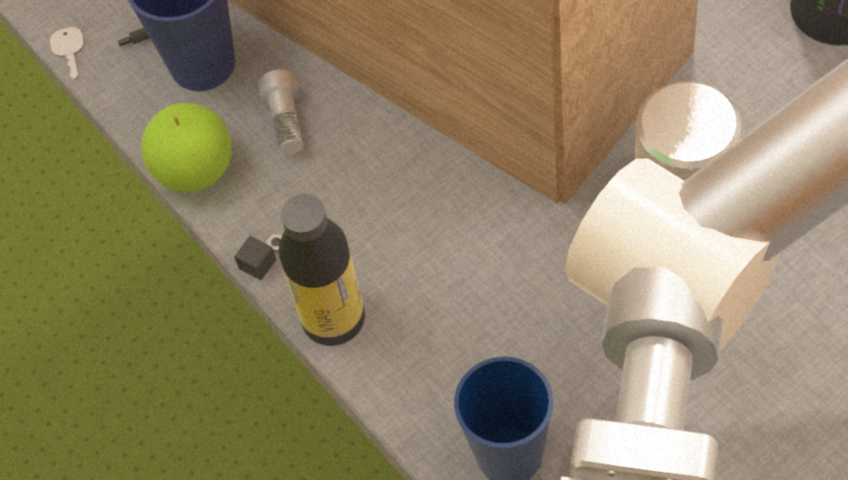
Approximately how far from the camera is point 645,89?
134.1cm

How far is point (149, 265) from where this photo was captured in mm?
2422

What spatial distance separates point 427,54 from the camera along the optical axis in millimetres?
1283

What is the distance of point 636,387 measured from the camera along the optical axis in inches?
41.17

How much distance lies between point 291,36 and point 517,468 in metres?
0.439

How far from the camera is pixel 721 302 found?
1.063 m

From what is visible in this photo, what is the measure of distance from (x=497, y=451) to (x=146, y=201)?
4.649 feet

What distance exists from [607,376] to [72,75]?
514 millimetres

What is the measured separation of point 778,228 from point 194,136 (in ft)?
1.539

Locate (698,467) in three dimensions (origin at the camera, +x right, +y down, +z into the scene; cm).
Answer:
(16.0, 13.2, 100.5)

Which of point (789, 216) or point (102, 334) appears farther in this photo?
point (102, 334)

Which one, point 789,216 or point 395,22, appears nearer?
point 789,216

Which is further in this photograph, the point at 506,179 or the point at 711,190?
the point at 506,179

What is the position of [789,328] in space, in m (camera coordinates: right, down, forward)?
(0.267, 0.065, 1.262)

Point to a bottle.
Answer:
(320,272)

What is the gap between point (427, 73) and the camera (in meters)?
1.308

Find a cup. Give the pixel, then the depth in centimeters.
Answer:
(505,416), 122.6 centimeters

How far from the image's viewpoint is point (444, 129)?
4.473 feet

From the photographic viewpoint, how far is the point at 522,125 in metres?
1.269
